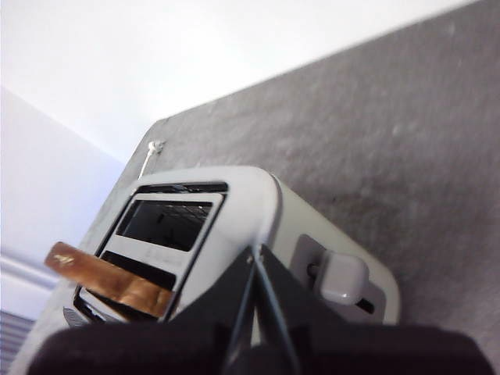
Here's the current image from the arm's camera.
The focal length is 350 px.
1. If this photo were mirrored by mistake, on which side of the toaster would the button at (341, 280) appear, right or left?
left
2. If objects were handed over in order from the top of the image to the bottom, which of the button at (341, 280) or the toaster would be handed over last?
the button
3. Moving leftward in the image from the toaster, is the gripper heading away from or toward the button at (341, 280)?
away from
